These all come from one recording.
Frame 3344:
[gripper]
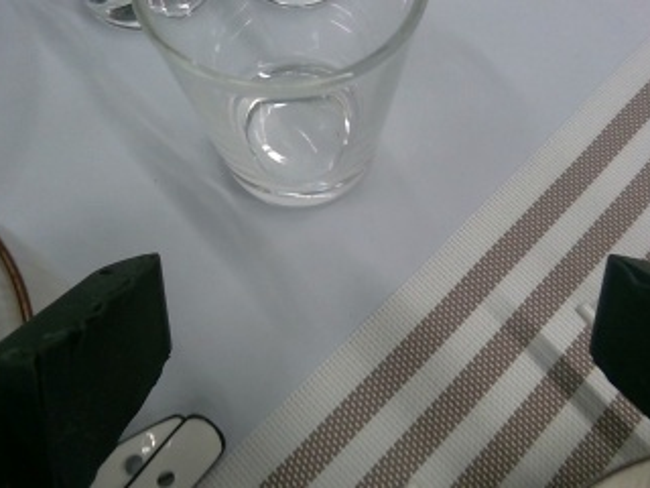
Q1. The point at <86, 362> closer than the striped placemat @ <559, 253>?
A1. Yes

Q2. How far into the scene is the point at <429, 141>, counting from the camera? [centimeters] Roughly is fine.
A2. 19

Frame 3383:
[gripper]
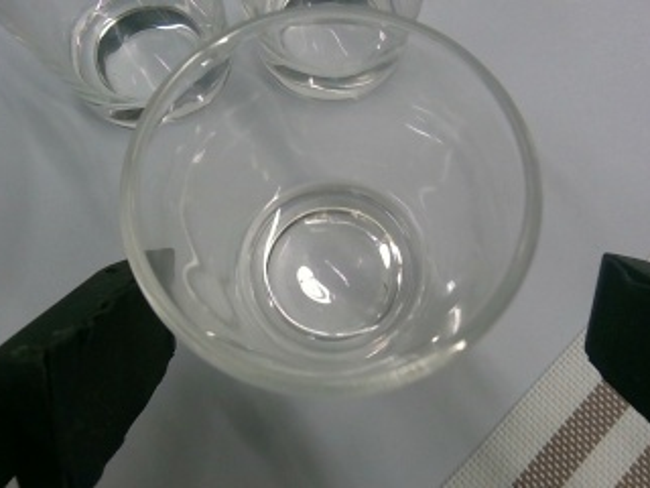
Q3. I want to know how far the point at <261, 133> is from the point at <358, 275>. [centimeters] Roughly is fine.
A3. 7

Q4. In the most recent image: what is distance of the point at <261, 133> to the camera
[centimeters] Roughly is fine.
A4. 17

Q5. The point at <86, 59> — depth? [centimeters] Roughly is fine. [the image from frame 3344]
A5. 20

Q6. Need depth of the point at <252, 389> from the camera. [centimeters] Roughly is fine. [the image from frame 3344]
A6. 16

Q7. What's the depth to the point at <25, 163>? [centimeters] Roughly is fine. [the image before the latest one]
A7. 19

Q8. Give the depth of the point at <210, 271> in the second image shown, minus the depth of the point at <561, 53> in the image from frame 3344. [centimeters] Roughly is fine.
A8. -4

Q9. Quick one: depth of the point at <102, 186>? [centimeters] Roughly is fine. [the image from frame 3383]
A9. 17

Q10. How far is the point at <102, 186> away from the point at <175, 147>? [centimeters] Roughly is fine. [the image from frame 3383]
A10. 3

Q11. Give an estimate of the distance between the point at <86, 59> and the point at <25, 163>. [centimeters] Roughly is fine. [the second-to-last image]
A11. 6

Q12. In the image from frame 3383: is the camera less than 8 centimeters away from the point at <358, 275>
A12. No

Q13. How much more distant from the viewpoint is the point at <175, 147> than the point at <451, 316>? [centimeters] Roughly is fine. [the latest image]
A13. 2

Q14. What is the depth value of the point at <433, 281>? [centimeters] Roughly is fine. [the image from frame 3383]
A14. 16

